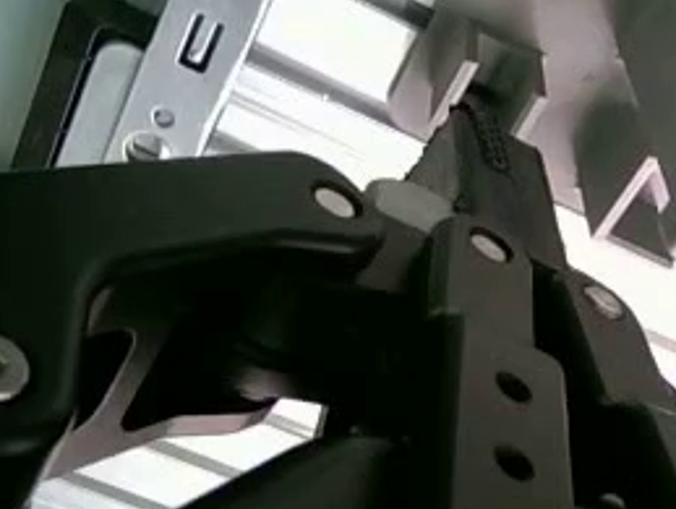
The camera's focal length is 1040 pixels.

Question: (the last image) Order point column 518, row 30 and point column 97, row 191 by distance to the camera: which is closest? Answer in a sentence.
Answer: Point column 97, row 191 is in front.

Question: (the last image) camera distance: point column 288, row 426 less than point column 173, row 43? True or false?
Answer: false

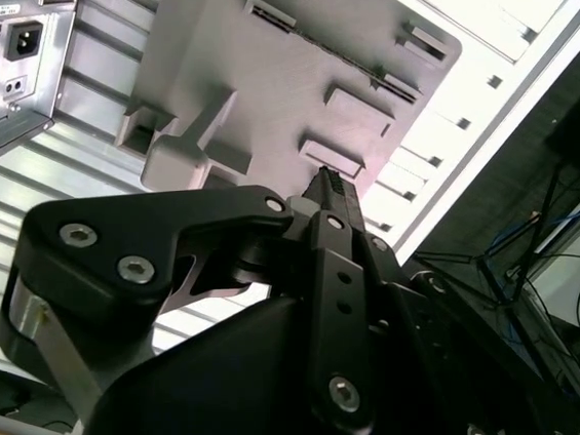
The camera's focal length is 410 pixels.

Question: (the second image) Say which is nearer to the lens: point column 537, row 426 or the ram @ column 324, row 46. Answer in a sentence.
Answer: Point column 537, row 426 is closest.

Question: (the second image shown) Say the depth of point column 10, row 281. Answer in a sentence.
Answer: It's roughly 0.081m from the lens.

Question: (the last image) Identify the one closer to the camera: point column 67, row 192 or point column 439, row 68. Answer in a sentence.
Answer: It looks like point column 439, row 68 is nearer.

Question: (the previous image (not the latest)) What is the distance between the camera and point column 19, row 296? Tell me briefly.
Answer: Somewhere near 0.084m.

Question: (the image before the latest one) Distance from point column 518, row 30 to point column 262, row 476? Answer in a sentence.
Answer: I'd say 0.299m.

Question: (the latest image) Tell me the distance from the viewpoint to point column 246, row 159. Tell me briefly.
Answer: Roughly 0.350m from the viewpoint.

